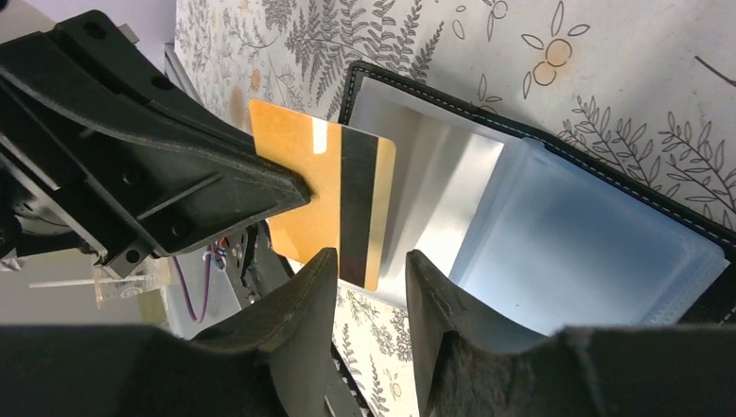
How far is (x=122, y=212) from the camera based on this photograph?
0.573ft

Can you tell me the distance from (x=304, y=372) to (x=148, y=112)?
12.9 centimetres

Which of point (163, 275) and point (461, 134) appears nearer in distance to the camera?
point (461, 134)

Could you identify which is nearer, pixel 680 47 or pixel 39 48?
pixel 680 47

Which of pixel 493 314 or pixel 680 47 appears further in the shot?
pixel 680 47

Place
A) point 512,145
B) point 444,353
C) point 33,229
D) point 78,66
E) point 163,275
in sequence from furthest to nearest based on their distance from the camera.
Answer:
point 163,275, point 33,229, point 78,66, point 512,145, point 444,353

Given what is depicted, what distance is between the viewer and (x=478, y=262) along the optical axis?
16.2 cm

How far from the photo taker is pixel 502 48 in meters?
0.156

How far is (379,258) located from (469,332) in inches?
3.69

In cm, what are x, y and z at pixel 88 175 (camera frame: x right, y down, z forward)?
(-11.4, -1.4, 16.7)

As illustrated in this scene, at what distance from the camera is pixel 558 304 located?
0.137m

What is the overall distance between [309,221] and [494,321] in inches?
4.01

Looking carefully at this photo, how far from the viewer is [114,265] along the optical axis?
179 millimetres

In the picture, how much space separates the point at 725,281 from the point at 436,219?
3.88 inches

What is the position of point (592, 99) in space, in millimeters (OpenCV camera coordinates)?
(73, -36, 132)

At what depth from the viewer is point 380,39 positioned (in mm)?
213

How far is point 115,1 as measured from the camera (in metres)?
0.542

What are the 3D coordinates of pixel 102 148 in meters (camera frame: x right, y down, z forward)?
(-0.109, -0.025, 0.169)

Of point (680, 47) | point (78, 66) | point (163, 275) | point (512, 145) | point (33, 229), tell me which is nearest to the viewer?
point (680, 47)

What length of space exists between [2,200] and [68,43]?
0.391 ft

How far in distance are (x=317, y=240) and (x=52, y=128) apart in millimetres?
111

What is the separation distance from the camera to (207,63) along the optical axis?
45.5cm

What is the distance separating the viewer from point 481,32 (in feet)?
0.533
